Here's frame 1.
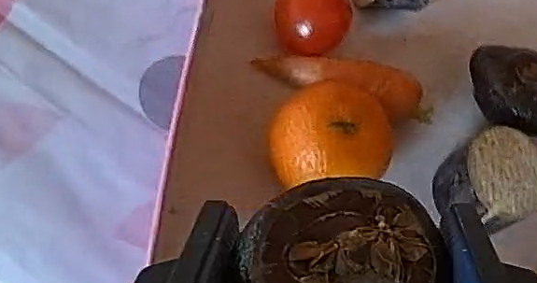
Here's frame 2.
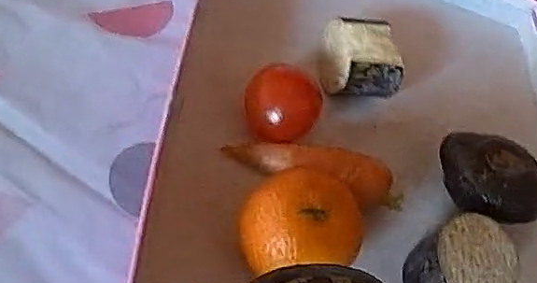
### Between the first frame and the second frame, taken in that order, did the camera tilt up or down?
up

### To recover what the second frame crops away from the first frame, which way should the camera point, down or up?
down

